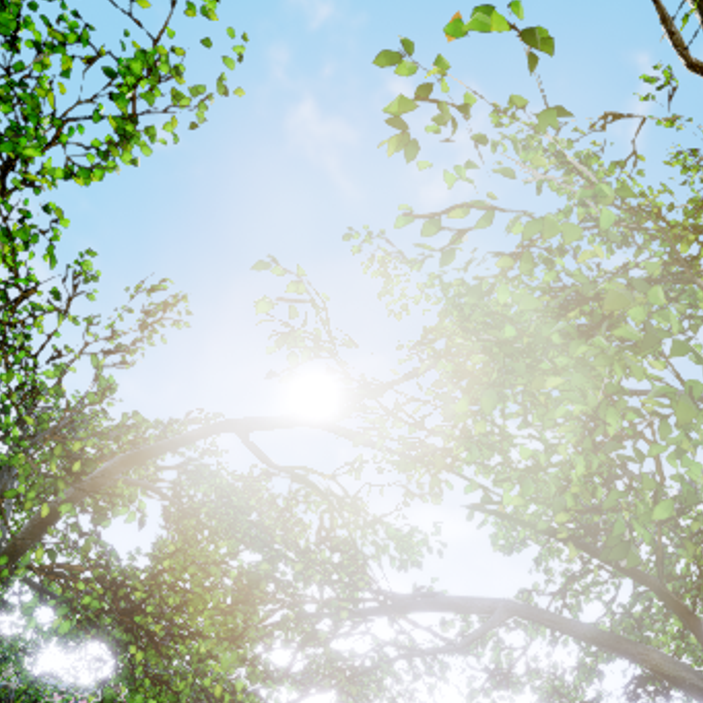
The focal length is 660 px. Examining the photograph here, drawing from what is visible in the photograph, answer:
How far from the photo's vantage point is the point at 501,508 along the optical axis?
8.22 m

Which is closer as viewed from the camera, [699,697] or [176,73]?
[699,697]

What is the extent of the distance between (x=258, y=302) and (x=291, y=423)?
4.94m

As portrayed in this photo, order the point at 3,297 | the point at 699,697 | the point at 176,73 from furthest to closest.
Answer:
the point at 3,297 > the point at 176,73 > the point at 699,697

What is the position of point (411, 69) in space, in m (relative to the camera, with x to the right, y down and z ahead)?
(0.31, -1.38, 3.38)

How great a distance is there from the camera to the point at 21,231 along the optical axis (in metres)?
5.41

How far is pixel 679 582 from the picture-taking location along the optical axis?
24.0 feet

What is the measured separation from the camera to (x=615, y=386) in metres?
3.17

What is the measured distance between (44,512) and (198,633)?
3131 mm

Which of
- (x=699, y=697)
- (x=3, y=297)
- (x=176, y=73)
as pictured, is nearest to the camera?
(x=699, y=697)

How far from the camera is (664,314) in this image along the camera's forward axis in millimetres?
2288

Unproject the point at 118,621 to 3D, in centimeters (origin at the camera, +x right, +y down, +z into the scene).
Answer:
(-320, 376, 900)

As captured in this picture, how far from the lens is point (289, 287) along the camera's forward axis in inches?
176

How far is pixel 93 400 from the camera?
671 cm

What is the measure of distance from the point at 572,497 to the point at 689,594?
4758 millimetres

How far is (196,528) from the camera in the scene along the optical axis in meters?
12.4

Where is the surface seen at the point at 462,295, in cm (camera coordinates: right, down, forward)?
(137, -64, 804)

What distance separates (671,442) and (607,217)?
3.74 feet

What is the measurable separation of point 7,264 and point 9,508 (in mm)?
7178

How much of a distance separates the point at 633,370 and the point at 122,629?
8.29 m

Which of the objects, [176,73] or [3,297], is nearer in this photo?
[176,73]

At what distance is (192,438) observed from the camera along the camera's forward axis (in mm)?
9200
